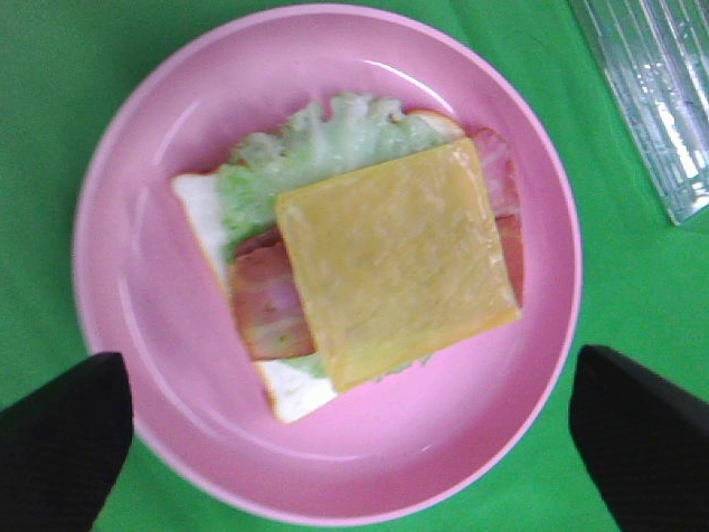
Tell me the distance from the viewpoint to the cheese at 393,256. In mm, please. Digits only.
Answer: 217
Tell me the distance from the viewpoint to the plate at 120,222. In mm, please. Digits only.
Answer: 207
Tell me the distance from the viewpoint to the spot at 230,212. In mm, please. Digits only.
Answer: 208
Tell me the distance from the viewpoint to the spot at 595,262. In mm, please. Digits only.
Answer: 295
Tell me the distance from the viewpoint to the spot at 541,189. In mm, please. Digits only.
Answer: 251
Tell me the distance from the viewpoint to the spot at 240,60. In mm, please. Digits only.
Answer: 212
